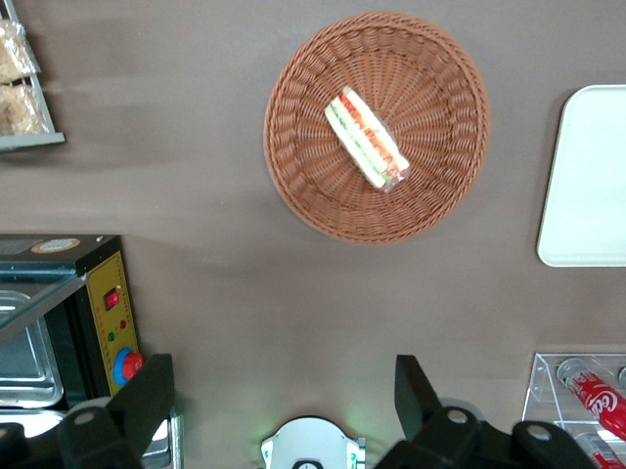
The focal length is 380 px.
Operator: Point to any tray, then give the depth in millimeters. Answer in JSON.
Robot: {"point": [587, 176], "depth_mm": 555}
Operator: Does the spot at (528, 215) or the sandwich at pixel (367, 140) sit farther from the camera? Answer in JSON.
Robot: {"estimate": "spot at (528, 215)"}
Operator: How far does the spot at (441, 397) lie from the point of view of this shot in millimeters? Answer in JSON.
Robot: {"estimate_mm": 695}
